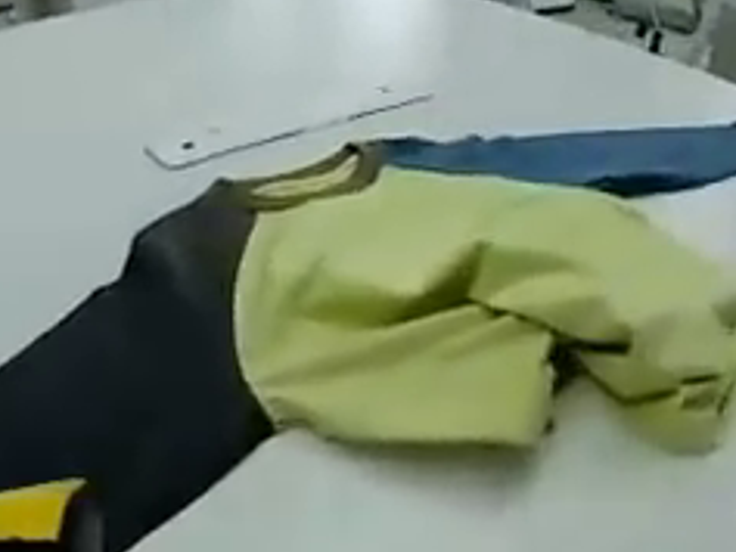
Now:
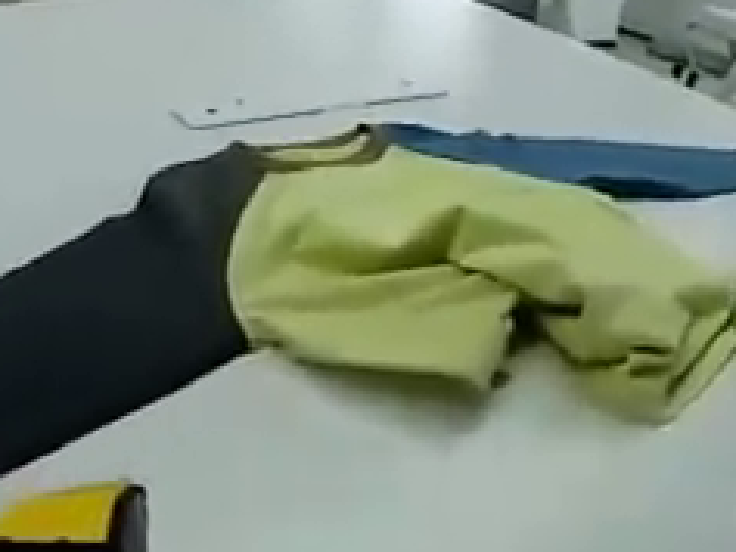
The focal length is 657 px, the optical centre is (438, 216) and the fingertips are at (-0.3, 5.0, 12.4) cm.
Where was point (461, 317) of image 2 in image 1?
[496, 368]
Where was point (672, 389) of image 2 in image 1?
[720, 412]
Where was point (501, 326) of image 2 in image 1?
[542, 375]
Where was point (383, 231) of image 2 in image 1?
[400, 276]
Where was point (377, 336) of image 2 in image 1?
[407, 399]
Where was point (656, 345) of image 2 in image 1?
[708, 374]
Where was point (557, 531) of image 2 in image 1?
out of view
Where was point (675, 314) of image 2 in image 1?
[716, 331]
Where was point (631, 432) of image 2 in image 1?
[682, 464]
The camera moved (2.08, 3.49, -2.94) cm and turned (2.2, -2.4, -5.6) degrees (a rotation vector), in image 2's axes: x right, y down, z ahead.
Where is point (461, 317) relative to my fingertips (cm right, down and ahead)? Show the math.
Match in image 1: (496, 368)
Lens distortion: small
Corrected for the turn = (496, 368) rotated by (-2.2, 2.4, 5.6) degrees = (508, 402)
Parallax in y = 402 - 317 = 85 px
Pixels from centre = 402 - 216 = 186 px
Depth = (focal length × move down - pixels from centre × move ahead) / parallax = (657 × 3.49 - 186 × (-2.94)) / 85 = (2292.93 - (-546.84)) / 85 = 2839.77 / 85 = 33.4 cm
Right of the camera = (x - centre x) × depth / focal length = (461 - 438) × 33.4 / 657 = 1.2 cm
Down from the camera = (y - centre y) × depth / focal length = (317 - 216) × 33.4 / 657 = 5.1 cm
Offset = (right, down, depth) - fingertips = (1.2, 5.1, 33.4) - (-0.3, 5.0, 12.4) = (1.5, 0.1, 21.0) cm
Would the fingertips close on that exact spot? no
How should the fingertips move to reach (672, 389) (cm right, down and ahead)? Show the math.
Match in image 1: (720, 412)
Lens distortion: too large to triangulate
Depth ≈ 32.6 cm
Right of the camera ≈ 12.5 cm
Down from the camera ≈ 9.2 cm
Offset = (right, down, depth) - fingertips = (12.5, 9.2, 32.6) - (-0.3, 5.0, 12.4) = (12.8, 4.2, 20.2) cm
Would the fingertips close on that exact spot? no
